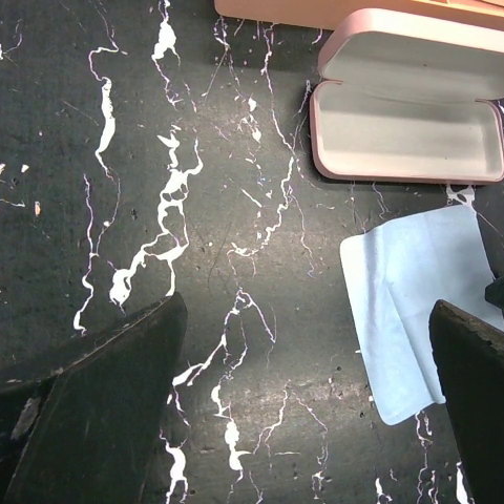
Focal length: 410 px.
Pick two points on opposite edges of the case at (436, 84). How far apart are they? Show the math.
Physical size: about 10.5 cm
Edge pixels: (419, 181), (448, 22)
Apparent size = sqrt((448 - 419)^2 + (181 - 22)^2) = 162 px
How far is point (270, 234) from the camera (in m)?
0.274
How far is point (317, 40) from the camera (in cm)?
30.6
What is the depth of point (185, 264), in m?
0.254
